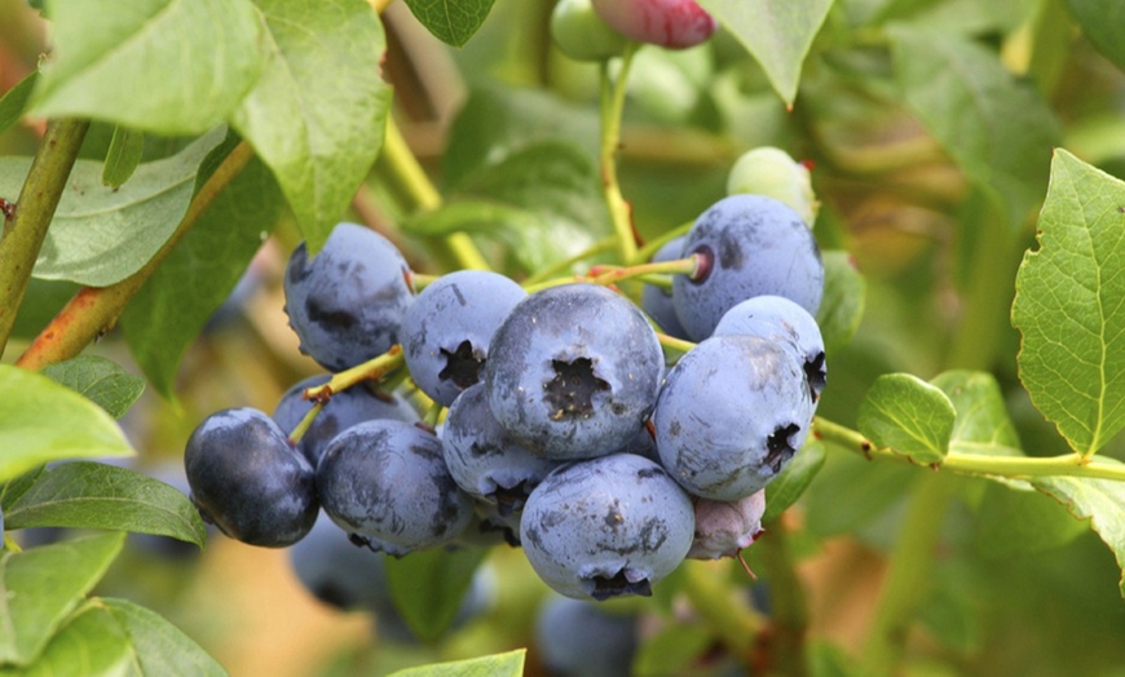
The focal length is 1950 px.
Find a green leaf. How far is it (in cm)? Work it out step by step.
Location: (199, 275)
Edges: (140, 366), (267, 169)
Size in the image = √((267 − 140)² + (366 − 169)²) = 234 px
Actual size ≈ 2.5 cm
Distance = focal length × actual size ÷ size in the image = 1950 × 2.5 ÷ 234 = 20.8 cm
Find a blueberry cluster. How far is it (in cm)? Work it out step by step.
Location: (537, 406)
Edges: (185, 458), (821, 364)
Size in the image = √((821 − 185)² + (458 − 364)²) = 643 px
Actual size ≈ 5.5 cm
Distance = focal length × actual size ÷ size in the image = 1950 × 5.5 ÷ 643 = 16.7 cm
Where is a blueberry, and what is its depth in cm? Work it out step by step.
Location: (573, 371)
Edges: (511, 434), (636, 308)
Size in the image = √((636 − 511)² + (434 − 308)²) = 177 px
Actual size ≈ 1.5 cm
Distance = focal length × actual size ÷ size in the image = 1950 × 1.5 ÷ 177 = 16.5 cm
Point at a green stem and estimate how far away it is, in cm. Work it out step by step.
Location: (117, 296)
Edges: (26, 368), (251, 154)
Size in the image = √((251 − 26)² + (368 − 154)²) = 311 px
Actual size ≈ 2.9 cm
Distance = focal length × actual size ÷ size in the image = 1950 × 2.9 ÷ 311 = 18.2 cm
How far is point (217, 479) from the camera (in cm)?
17.3
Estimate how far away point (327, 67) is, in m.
0.158
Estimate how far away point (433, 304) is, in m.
0.173
